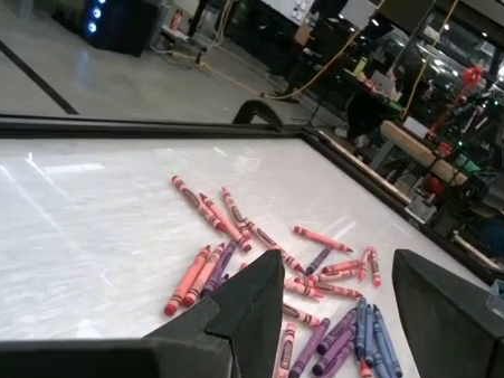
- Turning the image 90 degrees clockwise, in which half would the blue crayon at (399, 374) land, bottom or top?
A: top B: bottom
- B
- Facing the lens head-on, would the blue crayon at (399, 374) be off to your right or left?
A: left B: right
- A
